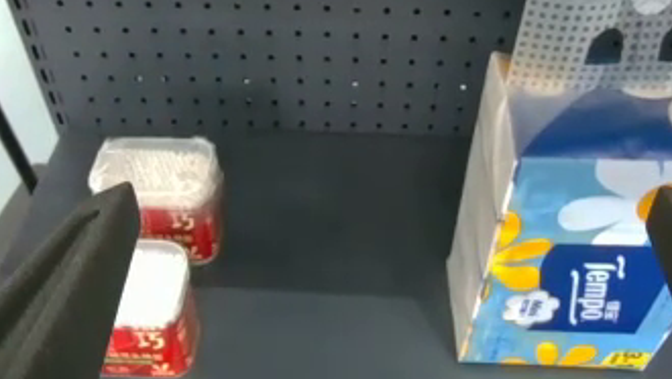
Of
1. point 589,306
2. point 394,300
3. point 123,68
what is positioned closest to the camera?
point 589,306

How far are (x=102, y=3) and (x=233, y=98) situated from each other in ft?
0.447

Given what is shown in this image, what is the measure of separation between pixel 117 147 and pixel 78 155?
142 mm

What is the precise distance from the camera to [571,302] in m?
0.411

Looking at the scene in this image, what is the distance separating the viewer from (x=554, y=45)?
0.343 metres

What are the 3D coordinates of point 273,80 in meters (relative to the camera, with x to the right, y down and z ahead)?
(-0.056, -0.097, 0.612)

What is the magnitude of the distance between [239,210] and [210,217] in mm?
70

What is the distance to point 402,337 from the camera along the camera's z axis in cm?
48.6

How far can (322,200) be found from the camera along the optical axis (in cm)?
58.0

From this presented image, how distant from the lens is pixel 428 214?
57.2cm

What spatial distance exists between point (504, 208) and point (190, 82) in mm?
362

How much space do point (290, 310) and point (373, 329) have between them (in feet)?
0.211

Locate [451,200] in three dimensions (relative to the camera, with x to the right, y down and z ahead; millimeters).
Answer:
(101, 11, 585)

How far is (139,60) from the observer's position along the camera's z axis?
605 millimetres

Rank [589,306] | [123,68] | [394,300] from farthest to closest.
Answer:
[123,68]
[394,300]
[589,306]

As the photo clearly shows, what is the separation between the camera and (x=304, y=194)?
586mm

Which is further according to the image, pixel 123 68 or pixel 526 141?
pixel 123 68

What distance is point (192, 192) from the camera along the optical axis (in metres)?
0.482

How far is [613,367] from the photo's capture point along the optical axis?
1.531 feet

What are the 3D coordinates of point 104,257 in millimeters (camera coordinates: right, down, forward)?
(-39, 12, 111)

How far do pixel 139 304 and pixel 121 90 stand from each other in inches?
11.13

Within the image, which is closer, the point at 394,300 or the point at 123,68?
the point at 394,300

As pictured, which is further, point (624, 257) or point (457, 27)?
point (457, 27)
